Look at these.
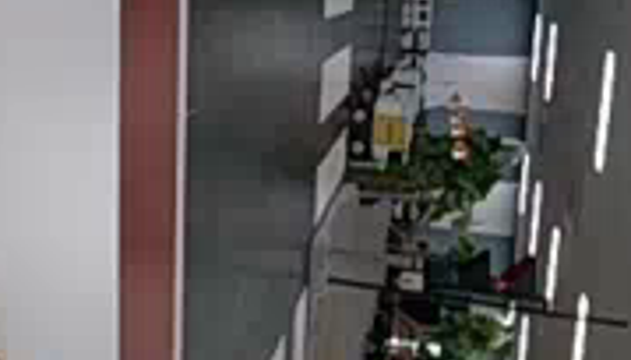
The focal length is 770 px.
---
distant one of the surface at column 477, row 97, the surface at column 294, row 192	the surface at column 477, row 97
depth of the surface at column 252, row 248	4.66 m
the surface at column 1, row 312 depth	0.43 m
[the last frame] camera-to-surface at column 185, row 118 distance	3.17 m
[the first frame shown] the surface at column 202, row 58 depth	3.36 m
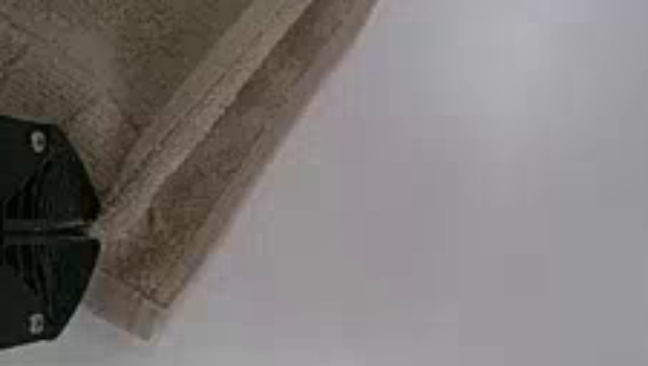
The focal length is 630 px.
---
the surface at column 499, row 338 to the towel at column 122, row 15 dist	0.24 m
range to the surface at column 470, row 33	0.33 m
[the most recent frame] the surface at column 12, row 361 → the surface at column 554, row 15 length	0.32 m
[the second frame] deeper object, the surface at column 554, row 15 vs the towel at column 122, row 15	the surface at column 554, row 15
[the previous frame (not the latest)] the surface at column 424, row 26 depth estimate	11.94 m
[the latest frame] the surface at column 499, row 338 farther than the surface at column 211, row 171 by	0.08 m
